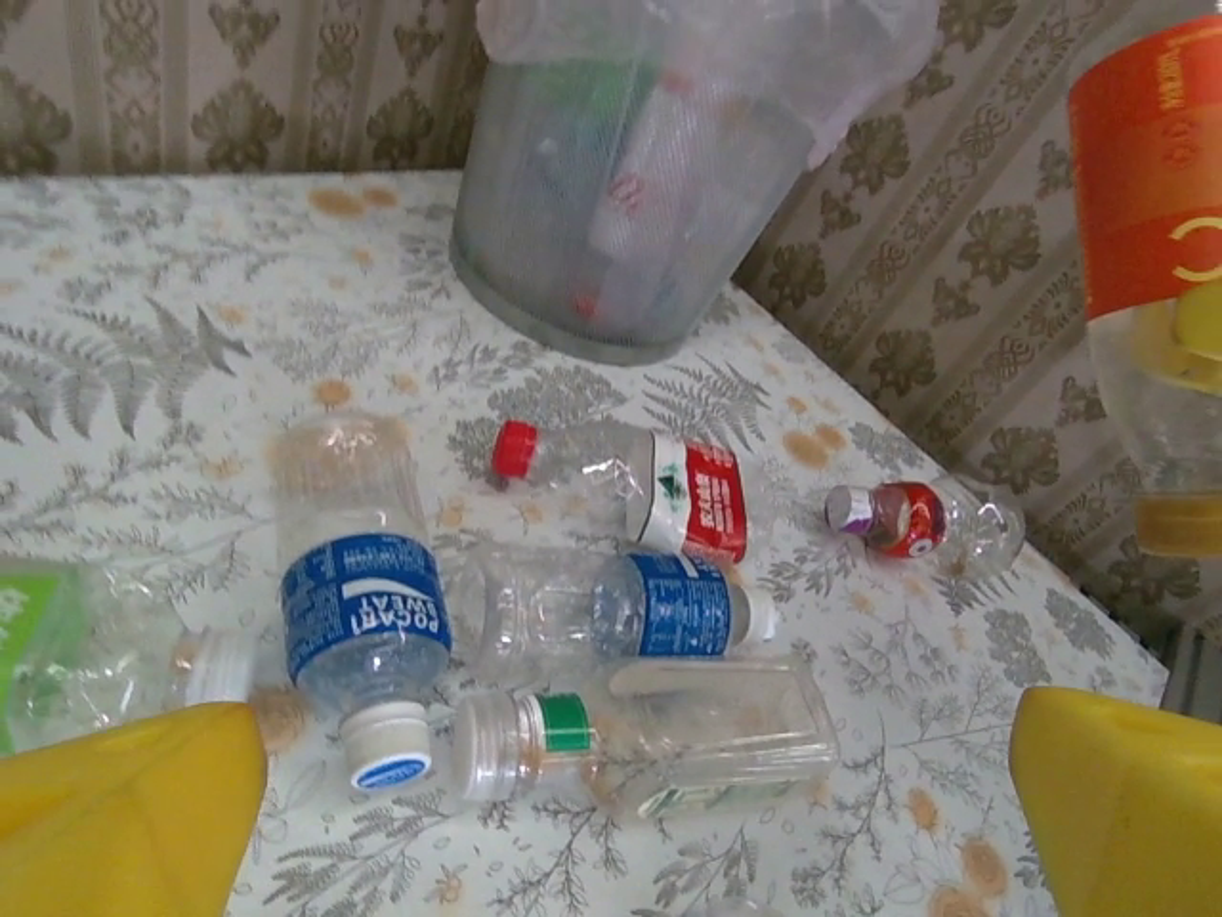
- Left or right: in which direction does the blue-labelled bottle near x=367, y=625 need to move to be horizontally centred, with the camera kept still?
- Right
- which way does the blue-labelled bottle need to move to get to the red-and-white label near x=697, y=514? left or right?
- Right
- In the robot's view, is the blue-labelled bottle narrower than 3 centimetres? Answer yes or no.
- No
